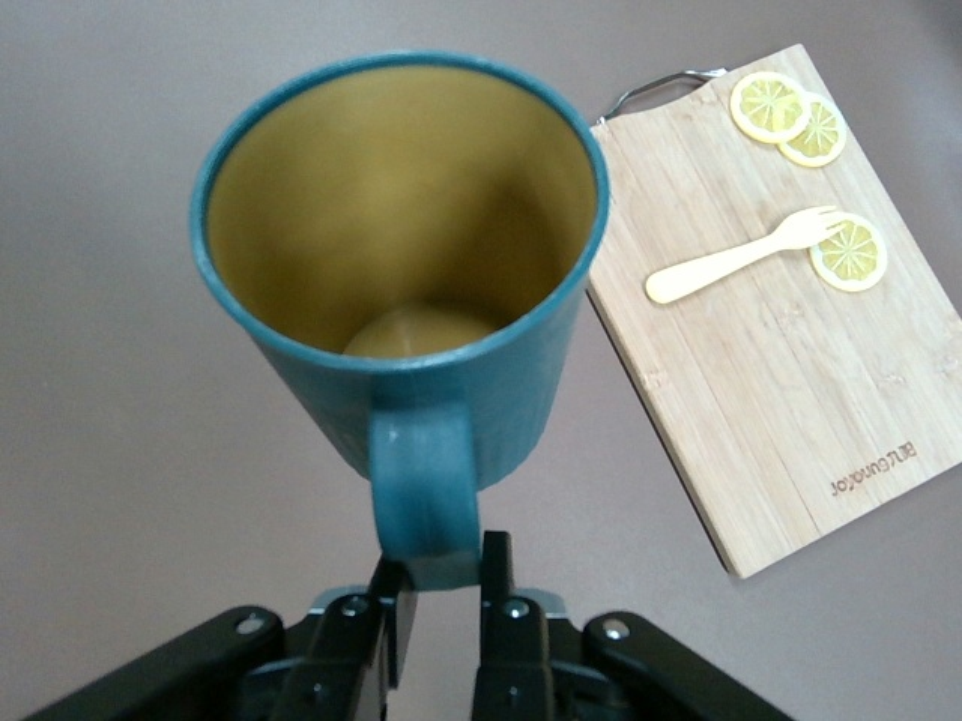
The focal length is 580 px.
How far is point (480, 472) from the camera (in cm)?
13.5
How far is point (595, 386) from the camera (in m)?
0.412
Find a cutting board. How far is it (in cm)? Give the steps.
Pixel: (803, 398)
Opposite edges: (671, 102), (875, 507)
Size in pixels = sqrt((875 - 671)^2 + (507 - 102)^2) = 453 px
True size: about 32.3 cm
Depth = focal length * true size / size in pixels = 580 * 32.3 / 453 = 41.4 cm
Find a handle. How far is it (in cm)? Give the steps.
Pixel: (423, 446)
Opposite edges: (374, 502), (475, 493)
Size in pixels = sqrt((475 - 374)^2 + (502 - 493)^2) = 101 px
True size: about 1.6 cm
Depth = focal length * true size / size in pixels = 580 * 1.6 / 101 = 9.2 cm
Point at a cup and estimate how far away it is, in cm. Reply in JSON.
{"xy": [399, 214], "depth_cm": 14.5}
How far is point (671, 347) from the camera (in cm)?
40.3
